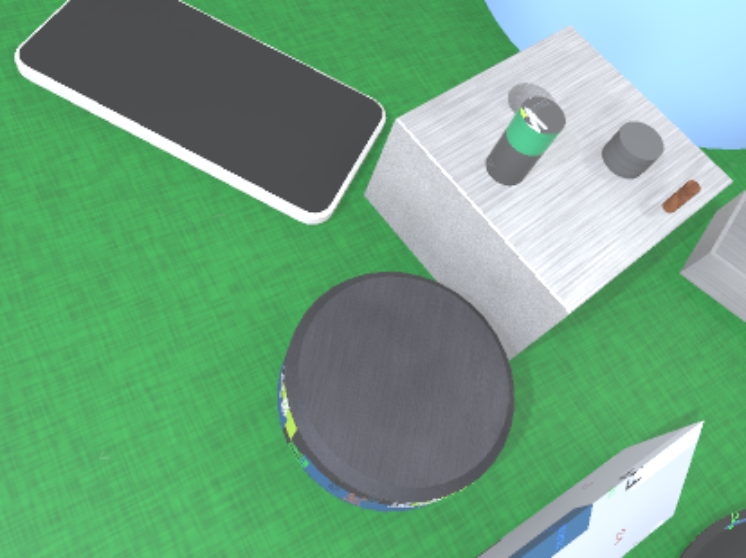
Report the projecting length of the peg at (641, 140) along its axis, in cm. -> 1.3 cm.
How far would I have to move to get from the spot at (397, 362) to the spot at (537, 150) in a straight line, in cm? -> 9.0 cm.
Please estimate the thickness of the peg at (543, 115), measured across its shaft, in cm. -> 1.6 cm.
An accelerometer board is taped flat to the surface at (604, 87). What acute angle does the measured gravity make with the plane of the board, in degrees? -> 90 deg.
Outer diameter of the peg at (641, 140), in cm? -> 1.9 cm.
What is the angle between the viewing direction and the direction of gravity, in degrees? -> 29 deg.
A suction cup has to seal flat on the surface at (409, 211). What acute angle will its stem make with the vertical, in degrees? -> 90 deg.
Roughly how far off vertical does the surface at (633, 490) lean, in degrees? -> 32 deg.
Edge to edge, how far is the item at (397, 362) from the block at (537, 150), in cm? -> 1.2 cm.
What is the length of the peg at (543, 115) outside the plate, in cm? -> 3.2 cm.
